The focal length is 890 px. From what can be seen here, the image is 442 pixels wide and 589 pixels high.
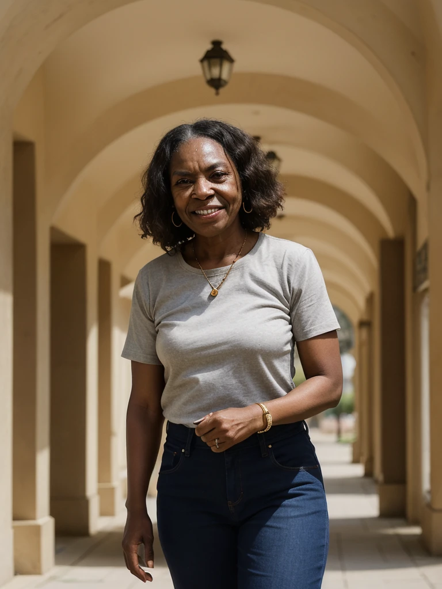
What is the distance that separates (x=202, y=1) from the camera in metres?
7.74

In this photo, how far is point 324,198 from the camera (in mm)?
14406

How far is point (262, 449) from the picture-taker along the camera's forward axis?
87.8 inches

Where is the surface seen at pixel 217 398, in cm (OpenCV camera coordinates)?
(-1, 26, 226)

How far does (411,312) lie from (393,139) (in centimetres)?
284

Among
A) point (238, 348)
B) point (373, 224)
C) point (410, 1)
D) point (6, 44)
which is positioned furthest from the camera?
point (373, 224)

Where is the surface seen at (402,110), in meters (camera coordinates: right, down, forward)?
(1.59, -1.61, 7.79)

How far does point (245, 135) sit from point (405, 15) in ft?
17.0

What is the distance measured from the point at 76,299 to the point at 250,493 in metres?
9.26

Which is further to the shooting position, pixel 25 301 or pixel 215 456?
pixel 25 301

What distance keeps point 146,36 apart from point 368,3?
2.23 m

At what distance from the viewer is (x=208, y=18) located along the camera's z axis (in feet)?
26.5

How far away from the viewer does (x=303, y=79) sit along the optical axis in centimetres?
962

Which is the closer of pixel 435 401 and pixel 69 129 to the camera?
pixel 435 401

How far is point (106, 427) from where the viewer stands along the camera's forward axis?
1334cm

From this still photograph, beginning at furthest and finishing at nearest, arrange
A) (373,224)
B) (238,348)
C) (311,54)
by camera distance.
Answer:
(373,224)
(311,54)
(238,348)

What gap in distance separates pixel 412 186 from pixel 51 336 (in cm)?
489

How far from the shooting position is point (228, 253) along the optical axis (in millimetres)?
2451

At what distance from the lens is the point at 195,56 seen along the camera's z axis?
898 cm

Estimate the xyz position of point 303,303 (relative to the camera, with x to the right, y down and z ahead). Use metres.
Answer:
(0.21, 0.02, 2.31)

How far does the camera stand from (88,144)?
30.6ft

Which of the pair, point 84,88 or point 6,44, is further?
point 84,88

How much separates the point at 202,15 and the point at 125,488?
365 inches
